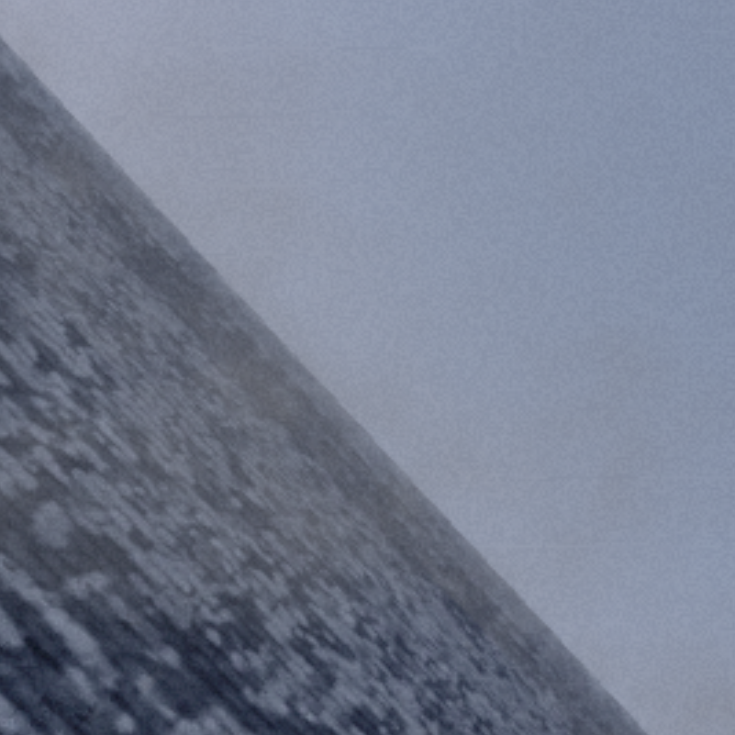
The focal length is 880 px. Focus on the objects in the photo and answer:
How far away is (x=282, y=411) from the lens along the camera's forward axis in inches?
424

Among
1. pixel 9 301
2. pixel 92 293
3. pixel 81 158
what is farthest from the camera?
pixel 81 158

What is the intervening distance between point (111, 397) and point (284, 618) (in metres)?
2.50

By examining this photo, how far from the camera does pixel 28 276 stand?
353 inches

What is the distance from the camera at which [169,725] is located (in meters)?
5.71

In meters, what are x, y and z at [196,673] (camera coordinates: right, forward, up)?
(-1.10, 6.25, -2.11)

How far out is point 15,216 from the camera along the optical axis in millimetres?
9733

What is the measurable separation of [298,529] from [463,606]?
2551 mm

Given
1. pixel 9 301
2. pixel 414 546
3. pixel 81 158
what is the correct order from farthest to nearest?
pixel 81 158 → pixel 414 546 → pixel 9 301

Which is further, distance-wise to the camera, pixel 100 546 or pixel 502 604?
pixel 502 604

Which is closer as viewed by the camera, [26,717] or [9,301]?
[26,717]

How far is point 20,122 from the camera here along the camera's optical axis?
11572mm

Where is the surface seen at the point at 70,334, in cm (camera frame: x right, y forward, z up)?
(-258, 866, 26)

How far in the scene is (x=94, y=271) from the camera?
10082 mm

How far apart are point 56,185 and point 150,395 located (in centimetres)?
355

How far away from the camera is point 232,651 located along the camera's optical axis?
21.9ft

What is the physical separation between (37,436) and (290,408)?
4.11m

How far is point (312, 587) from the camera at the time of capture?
815cm

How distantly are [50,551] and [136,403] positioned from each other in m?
2.46

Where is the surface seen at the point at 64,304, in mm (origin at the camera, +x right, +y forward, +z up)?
(-2740, 9034, 561)

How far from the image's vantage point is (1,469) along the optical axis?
21.5 ft

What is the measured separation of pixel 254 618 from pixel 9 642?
2.16m
